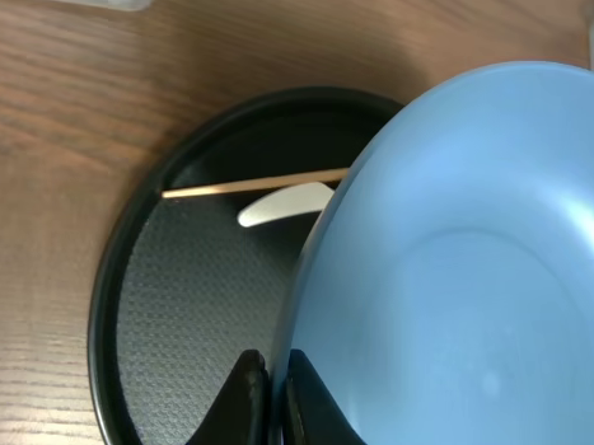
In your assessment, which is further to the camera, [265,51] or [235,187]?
[265,51]

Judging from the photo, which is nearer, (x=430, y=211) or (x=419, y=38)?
(x=430, y=211)

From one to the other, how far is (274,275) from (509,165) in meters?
0.193

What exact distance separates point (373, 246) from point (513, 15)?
1.403 feet

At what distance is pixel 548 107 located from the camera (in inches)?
5.55

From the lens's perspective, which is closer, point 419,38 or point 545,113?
point 545,113

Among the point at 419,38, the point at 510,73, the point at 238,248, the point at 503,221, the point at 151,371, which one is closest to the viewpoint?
the point at 510,73

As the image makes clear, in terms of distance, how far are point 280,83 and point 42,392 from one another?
0.275 metres

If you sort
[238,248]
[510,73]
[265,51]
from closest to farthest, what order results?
[510,73] → [238,248] → [265,51]

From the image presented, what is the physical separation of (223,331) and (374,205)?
0.200 metres

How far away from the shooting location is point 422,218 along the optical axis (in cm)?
14.0

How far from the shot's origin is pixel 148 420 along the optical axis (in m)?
0.267

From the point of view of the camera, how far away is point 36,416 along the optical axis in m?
0.246

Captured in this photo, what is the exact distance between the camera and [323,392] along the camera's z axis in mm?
70

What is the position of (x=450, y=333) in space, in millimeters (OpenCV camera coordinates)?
(52, 38, 144)

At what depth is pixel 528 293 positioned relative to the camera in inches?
6.26

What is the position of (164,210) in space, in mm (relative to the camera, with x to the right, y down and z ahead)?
(-92, -8, 283)

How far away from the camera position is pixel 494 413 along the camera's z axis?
0.482 feet

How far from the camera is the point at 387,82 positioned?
14.56 inches

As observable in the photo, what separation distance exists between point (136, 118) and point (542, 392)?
0.277 metres

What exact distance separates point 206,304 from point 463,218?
0.643ft

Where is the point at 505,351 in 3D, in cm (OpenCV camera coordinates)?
(7.5, 4.7, 15.2)

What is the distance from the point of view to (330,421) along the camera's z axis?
0.200ft
